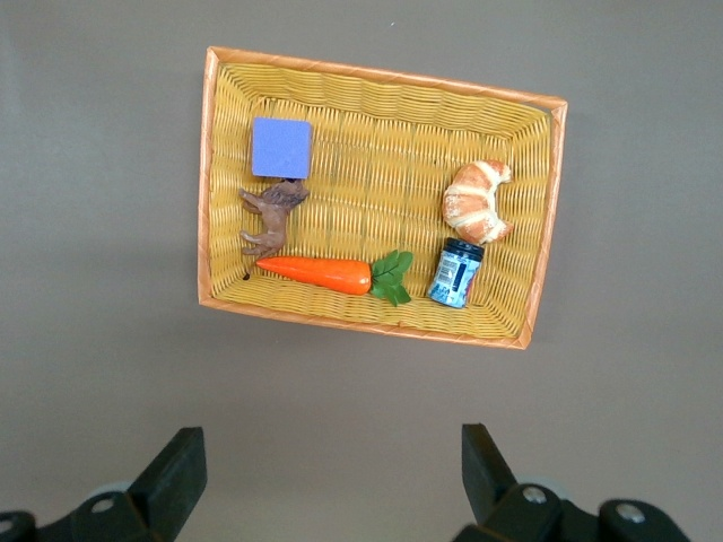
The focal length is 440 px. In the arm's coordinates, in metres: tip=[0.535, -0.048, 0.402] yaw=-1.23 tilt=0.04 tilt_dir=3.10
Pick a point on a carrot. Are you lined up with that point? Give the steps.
Carrot: at (355, 277)
Going straight down, the gripper lands at: (356, 275)
Error right in the image ≈ -0.002 m
Error up in the image ≈ -0.002 m
Image right, in the arm's axes = (cos(yaw), sin(yaw)) = (cos(-1.23), sin(-1.23)) = (0.334, -0.942)
Image up, in the arm's axes = (-sin(yaw), cos(yaw)) = (0.942, 0.334)
Move = error right · image right + error up · image up = -0.002 · (0.334, -0.942) + (-0.002) · (0.942, 0.334) = (-0.003, 0.001) m
New position = tip + move = (0.535, -0.048) + (-0.003, 0.001) = (0.532, -0.047) m
Length of the move = √((-0.003)² + 0.001²) = 0.003 m
Lined up (within 0.02 m)? 0.003 < 0.02, so yes
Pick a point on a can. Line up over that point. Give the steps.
Can: at (460, 260)
Going straight down, the gripper lands at: (356, 275)
Error right in the image ≈ 0.122 m
Error up in the image ≈ 0.020 m
Image right, in the arm's axes = (cos(yaw), sin(yaw)) = (cos(-1.23), sin(-1.23)) = (0.334, -0.942)
Image up, in the arm's axes = (-sin(yaw), cos(yaw)) = (0.942, 0.334)
Move = error right · image right + error up · image up = 0.122 · (0.334, -0.942) + 0.020 · (0.942, 0.334) = (0.060, -0.108) m
New position = tip + move = (0.535, -0.048) + (0.060, -0.108) = (0.595, -0.156) m
Length of the move = √(0.060² + (-0.108)²) = 0.124 m
Lined up to begin with (within 0.02 m)? 0.124 ≥ 0.02, so no
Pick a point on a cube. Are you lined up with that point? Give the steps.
Cube: at (282, 141)
Going straight down, the gripper lands at: (356, 275)
Error right in the image ≈ -0.076 m
Error up in the image ≈ 0.152 m
Image right, in the arm's axes = (cos(yaw), sin(yaw)) = (cos(-1.23), sin(-1.23)) = (0.334, -0.942)
Image up, in the arm's axes = (-sin(yaw), cos(yaw)) = (0.942, 0.334)
Move = error right · image right + error up · image up = -0.076 · (0.334, -0.942) + 0.152 · (0.942, 0.334) = (0.118, 0.122) m
New position = tip + move = (0.535, -0.048) + (0.118, 0.122) = (0.653, 0.074) m
Length of the move = √(0.118² + 0.122²) = 0.170 m
Lined up (within 0.02 m)? 0.170 ≥ 0.02, so no
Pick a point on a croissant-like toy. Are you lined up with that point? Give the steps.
Croissant-like toy: at (468, 208)
Going straight down, the gripper lands at: (356, 275)
Error right in the image ≈ 0.129 m
Error up in the image ≈ 0.079 m
Image right, in the arm's axes = (cos(yaw), sin(yaw)) = (cos(-1.23), sin(-1.23)) = (0.334, -0.942)
Image up, in the arm's axes = (-sin(yaw), cos(yaw)) = (0.942, 0.334)
Move = error right · image right + error up · image up = 0.129 · (0.334, -0.942) + 0.079 · (0.942, 0.334) = (0.118, -0.095) m
New position = tip + move = (0.535, -0.048) + (0.118, -0.095) = (0.653, -0.143) m
Length of the move = √(0.118² + (-0.095)²) = 0.151 m
Lined up (within 0.02 m)? 0.151 ≥ 0.02, so no
